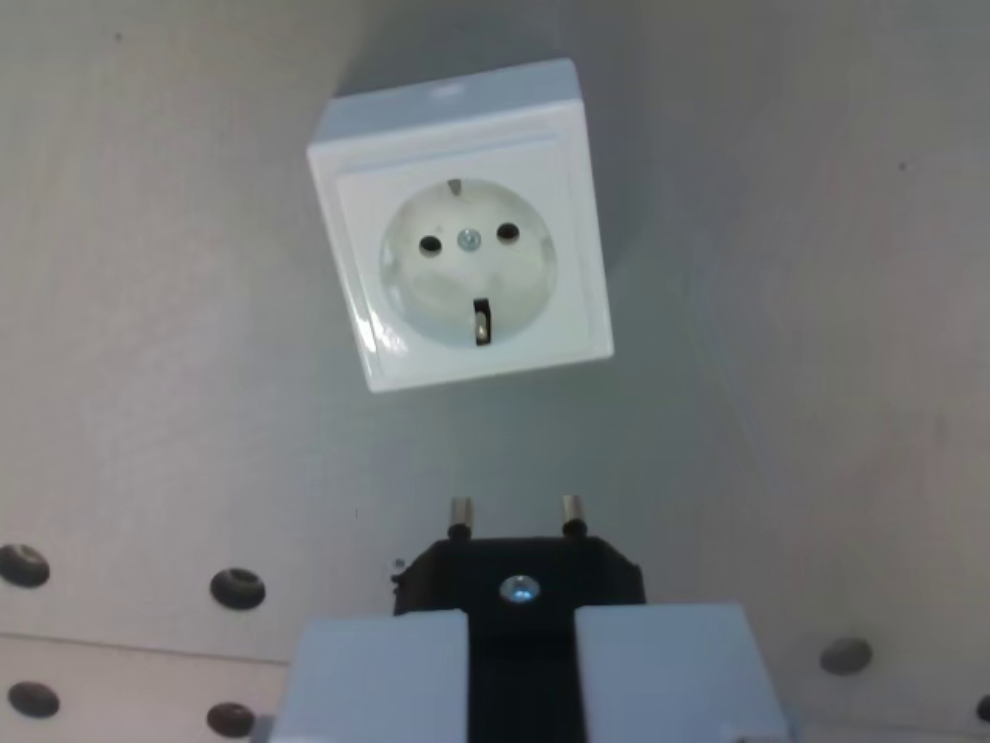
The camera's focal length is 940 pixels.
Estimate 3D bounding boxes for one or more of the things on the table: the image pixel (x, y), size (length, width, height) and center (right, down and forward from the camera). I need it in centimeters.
white power socket: [460, 215], [6.1, 5.8, 5.2], [-0.6, -3.8, 23.2] cm

